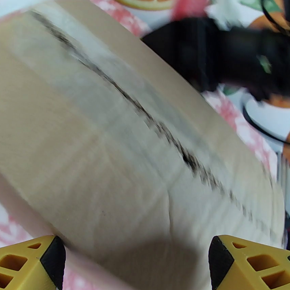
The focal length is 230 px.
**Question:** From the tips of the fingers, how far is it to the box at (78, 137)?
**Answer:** approx. 4.9 centimetres

